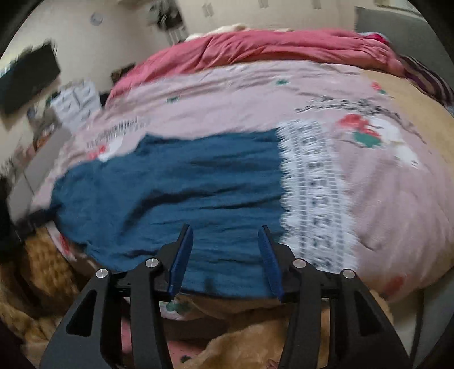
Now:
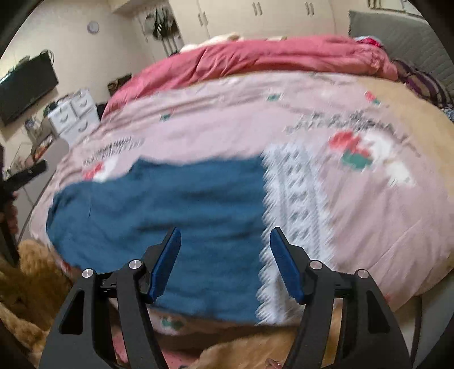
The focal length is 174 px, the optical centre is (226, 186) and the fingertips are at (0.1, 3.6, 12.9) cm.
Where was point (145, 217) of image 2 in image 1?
[152, 191]
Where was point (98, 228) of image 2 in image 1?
[103, 205]
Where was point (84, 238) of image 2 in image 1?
[89, 217]
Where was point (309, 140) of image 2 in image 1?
[321, 118]
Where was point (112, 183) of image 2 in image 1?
[118, 161]
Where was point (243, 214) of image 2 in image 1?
[259, 182]
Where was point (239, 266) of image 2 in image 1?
[253, 235]
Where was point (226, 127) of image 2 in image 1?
[235, 108]
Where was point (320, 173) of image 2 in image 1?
[334, 146]
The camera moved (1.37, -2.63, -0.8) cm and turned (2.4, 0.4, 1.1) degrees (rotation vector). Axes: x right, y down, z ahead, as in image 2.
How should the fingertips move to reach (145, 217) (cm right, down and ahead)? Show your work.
In image 1: (152, 191)
Lens distortion: too large to triangulate
Depth ≈ 20.7 cm
Right of the camera ≈ -10.6 cm
Down from the camera ≈ 4.0 cm
Offset = (right, down, depth) − fingertips = (-10.6, 4.0, 20.7) − (0.1, 3.6, 12.9) = (-10.7, 0.4, 7.8) cm
Would the fingertips close on that exact spot? no
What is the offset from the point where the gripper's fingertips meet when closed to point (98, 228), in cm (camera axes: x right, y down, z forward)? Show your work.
In image 1: (103, 205)
Lens distortion: too large to triangulate
Depth ≈ 22.4 cm
Right of the camera ≈ -21.1 cm
Down from the camera ≈ 6.8 cm
Offset = (right, down, depth) − fingertips = (-21.1, 6.8, 22.4) − (0.1, 3.6, 12.9) = (-21.2, 3.2, 9.5) cm
Would the fingertips close on that exact spot? no
